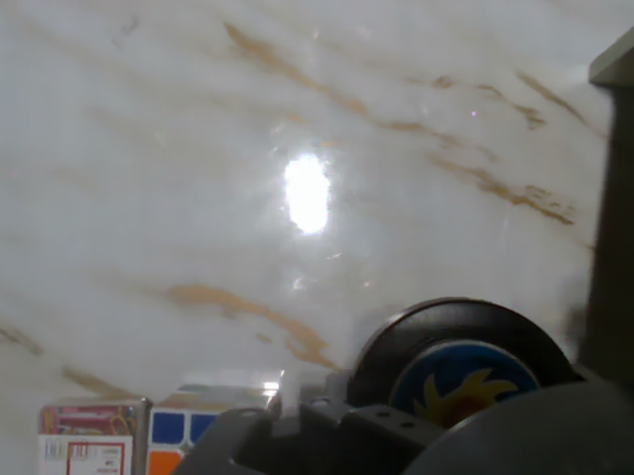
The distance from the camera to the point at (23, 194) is 0.350 metres.
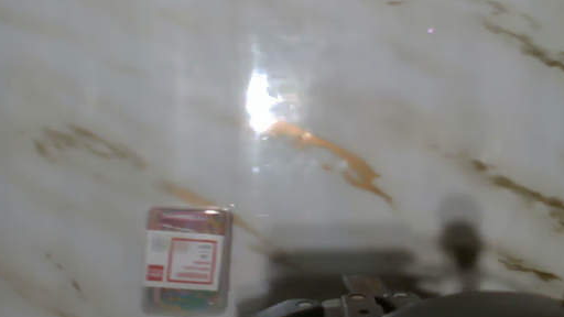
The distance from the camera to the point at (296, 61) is 0.339 metres.
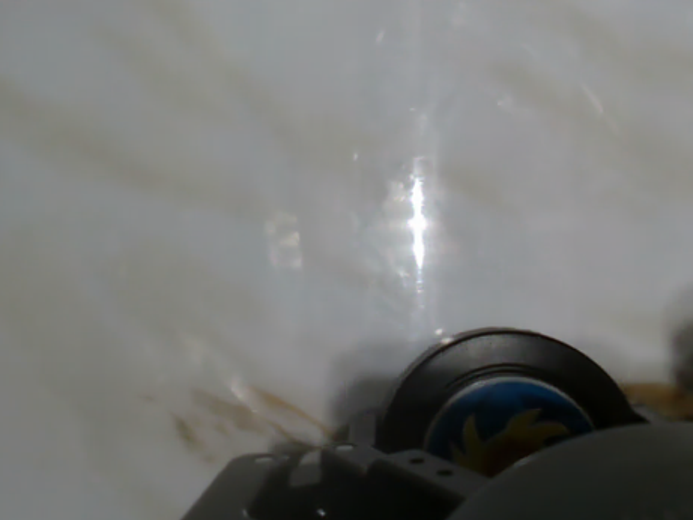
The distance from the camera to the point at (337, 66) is 0.234 metres.
